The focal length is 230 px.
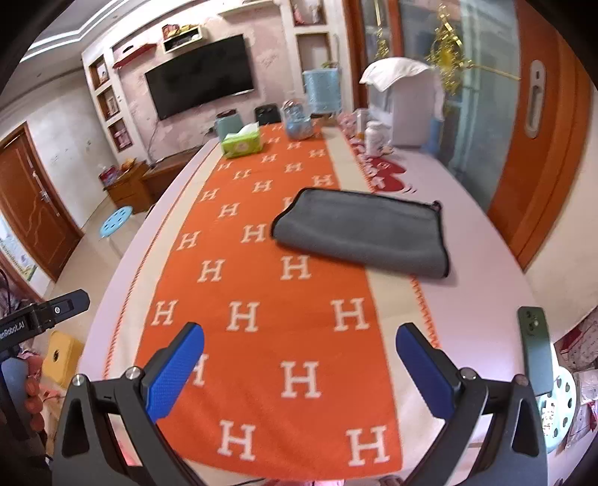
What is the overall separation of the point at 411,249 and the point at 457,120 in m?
0.633

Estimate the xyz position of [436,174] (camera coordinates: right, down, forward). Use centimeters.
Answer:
(37.7, -22.9, 51.9)

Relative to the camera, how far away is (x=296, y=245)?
0.379 m

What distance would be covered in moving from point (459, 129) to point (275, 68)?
1859mm

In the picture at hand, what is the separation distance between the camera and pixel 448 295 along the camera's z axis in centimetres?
29.0

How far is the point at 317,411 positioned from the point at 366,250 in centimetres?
24.0

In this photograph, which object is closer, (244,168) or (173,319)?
(173,319)

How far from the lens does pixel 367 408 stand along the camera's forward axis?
0.694 ft

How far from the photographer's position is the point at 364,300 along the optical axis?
12.18 inches

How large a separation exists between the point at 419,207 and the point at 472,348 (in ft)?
0.965

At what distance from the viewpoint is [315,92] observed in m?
0.717

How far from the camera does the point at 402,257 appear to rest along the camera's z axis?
324 millimetres

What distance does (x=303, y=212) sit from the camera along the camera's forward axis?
43.3cm

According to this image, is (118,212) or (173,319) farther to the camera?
(118,212)

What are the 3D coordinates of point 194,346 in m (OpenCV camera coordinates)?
(-0.054, 0.046, 0.101)

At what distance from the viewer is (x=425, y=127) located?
0.570 meters

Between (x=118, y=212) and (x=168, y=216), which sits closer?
(x=168, y=216)

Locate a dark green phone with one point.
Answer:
(536, 351)
